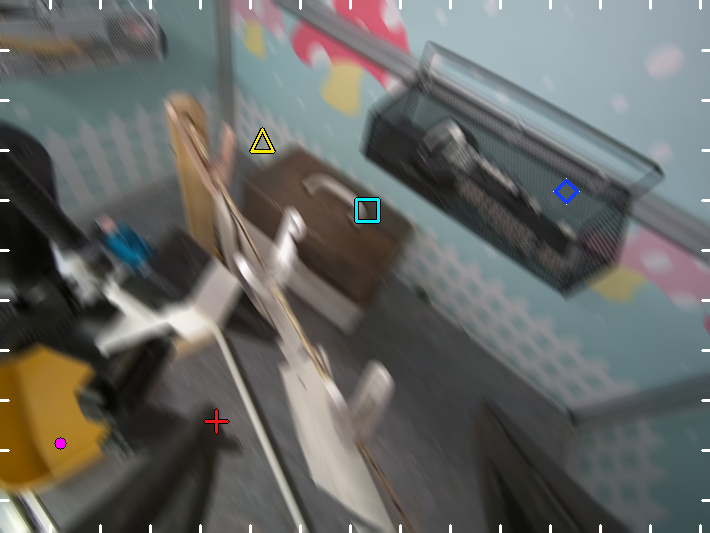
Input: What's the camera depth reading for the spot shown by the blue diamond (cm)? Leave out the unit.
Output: 46.5
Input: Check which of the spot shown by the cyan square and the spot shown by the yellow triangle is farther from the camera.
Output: spot shown by the yellow triangle
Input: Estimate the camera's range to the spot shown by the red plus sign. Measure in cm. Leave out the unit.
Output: 9.4
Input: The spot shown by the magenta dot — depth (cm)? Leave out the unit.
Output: 43.4
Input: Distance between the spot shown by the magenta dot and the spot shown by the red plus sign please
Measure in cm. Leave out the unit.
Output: 56.3
